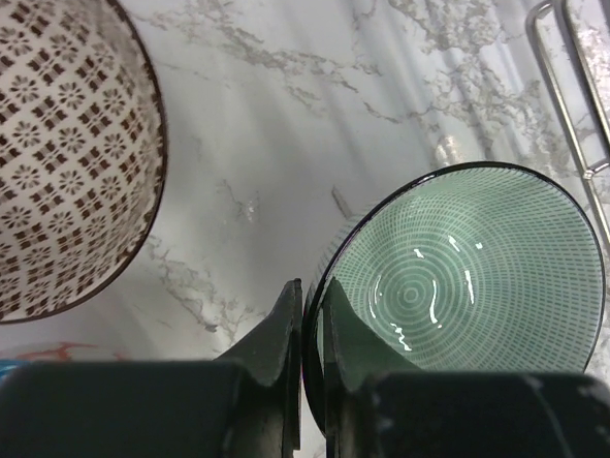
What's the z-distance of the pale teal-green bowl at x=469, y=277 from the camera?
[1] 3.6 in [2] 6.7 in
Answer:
[2] 6.7 in
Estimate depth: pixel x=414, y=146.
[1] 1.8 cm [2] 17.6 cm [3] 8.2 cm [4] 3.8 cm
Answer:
[2] 17.6 cm
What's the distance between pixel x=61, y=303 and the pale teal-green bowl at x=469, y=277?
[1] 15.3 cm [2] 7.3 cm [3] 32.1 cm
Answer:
[1] 15.3 cm
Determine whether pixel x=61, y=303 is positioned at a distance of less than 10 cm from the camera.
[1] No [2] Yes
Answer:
[1] No
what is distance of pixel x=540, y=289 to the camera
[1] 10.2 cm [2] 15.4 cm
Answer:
[2] 15.4 cm
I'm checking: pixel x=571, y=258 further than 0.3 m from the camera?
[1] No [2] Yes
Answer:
[1] No
